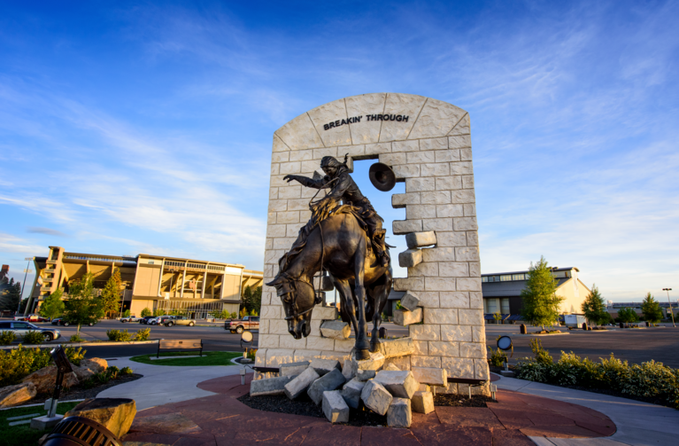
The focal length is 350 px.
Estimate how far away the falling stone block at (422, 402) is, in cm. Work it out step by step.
Edge pixels: (411, 402), (433, 402)
True span ≈ 28.7 cm
Apparent span = 433 − 411 = 22 px
Depth = focal length × true span ÷ apparent span = 350 × 28.7 ÷ 22 = 456.6 cm
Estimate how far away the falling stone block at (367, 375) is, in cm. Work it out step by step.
Edge pixels: (355, 375), (375, 375)
True span ≈ 25.0 cm
Apparent span = 375 − 355 = 20 px
Depth = focal length × true span ÷ apparent span = 350 × 25.0 ÷ 20 = 437.5 cm
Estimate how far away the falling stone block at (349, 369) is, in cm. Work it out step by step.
Edge pixels: (346, 359), (348, 381)
True span ≈ 30.0 cm
Apparent span = √((348 − 346)² + (381 − 359)²) = 22 px
Depth = focal length × true span ÷ apparent span = 350 × 30.0 ÷ 22 = 477.3 cm
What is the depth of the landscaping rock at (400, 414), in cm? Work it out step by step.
Edge pixels: (399, 397), (399, 427)
True span ≈ 33.2 cm
Apparent span = 427 − 397 = 30 px
Depth = focal length × true span ÷ apparent span = 350 × 33.2 ÷ 30 = 387.3 cm
